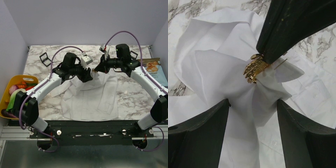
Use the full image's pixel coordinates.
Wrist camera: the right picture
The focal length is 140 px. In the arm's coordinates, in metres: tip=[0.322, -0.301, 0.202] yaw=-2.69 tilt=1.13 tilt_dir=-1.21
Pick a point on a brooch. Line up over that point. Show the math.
Brooch: pixel (255, 68)
Where the gripper would land: (252, 102)
Error right in the picture ≈ -0.005 m, ignoring height (the point only appears right of the landing spot because of the viewpoint)
Error up in the picture ≈ 0.019 m
Picture right, in the arm's axes = (cos(yaw), sin(yaw)) = (cos(-2.69), sin(-2.69)) = (-0.900, -0.436)
Picture up, in the arm's axes = (-sin(yaw), cos(yaw)) = (0.436, -0.900)
Move = error right × picture right + error up × picture up = -0.005 × (-0.900, -0.436) + 0.019 × (0.436, -0.900) = (0.013, -0.015) m
Goal = tip + move = (0.322, -0.301) + (0.013, -0.015) = (0.335, -0.316) m
Distance to move = √(0.013² + (-0.015)²) = 0.01985 m
Lined up before the move (within 0.02 m)? 0.01985 < 0.02, so yes
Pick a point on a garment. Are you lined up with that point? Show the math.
Garment: pixel (215, 70)
Where the gripper would land: (252, 102)
Error right in the picture ≈ -0.042 m
Error up in the picture ≈ 0.036 m
Picture right, in the arm's axes = (cos(yaw), sin(yaw)) = (cos(-2.69), sin(-2.69)) = (-0.900, -0.436)
Picture up, in the arm's axes = (-sin(yaw), cos(yaw)) = (0.436, -0.900)
Move = error right × picture right + error up × picture up = -0.042 × (-0.900, -0.436) + 0.036 × (0.436, -0.900) = (0.053, -0.014) m
Goal = tip + move = (0.322, -0.301) + (0.053, -0.014) = (0.375, -0.315) m
Distance to move = √(0.053² + (-0.014)²) = 0.055 m
Lined up (within 0.02 m)? 0.055 ≥ 0.02, so no
